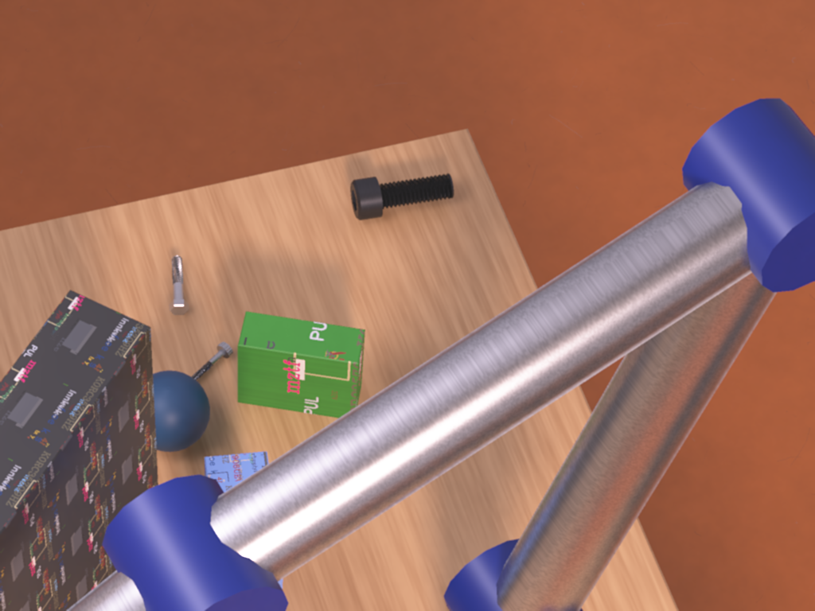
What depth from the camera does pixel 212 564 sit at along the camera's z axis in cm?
122.7

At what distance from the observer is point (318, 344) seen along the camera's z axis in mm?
1777

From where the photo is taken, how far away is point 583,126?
321.1cm

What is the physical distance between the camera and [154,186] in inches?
122.79

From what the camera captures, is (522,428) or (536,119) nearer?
(522,428)

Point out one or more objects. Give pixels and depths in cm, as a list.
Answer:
- bolt (177, 288): 187.6 cm

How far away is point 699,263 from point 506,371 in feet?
0.355

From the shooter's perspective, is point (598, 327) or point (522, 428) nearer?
point (598, 327)

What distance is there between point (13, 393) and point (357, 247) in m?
0.475

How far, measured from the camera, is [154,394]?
69.53 inches

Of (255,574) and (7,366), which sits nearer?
(255,574)

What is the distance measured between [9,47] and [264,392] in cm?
152.8

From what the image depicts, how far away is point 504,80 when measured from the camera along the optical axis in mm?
3249

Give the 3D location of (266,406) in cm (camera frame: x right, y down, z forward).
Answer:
(-10.1, 7.2, 182.9)

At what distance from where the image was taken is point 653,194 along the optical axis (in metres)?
3.153

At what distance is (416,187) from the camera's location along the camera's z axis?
192.7 centimetres

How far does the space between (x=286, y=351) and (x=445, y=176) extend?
0.768ft

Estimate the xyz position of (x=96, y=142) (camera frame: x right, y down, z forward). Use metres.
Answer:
(-0.382, -0.200, 3.154)
